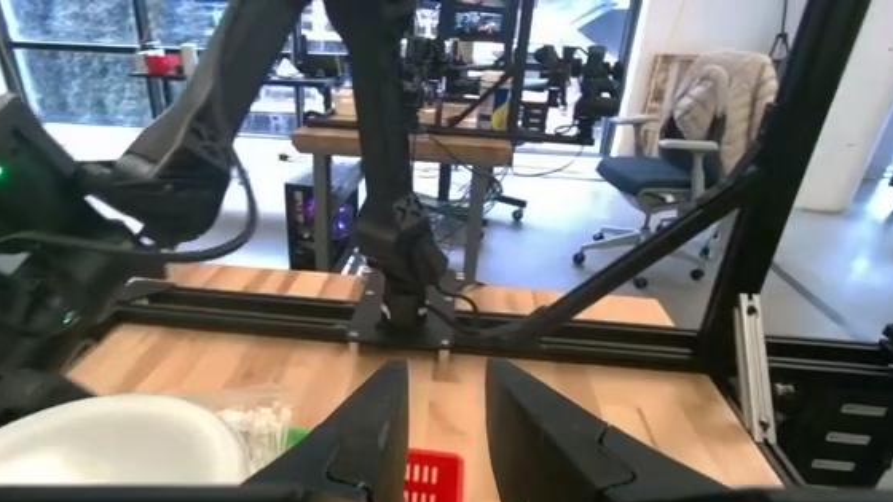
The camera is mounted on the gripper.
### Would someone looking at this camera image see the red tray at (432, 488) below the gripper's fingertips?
Yes.

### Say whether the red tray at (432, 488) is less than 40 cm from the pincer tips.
Yes.

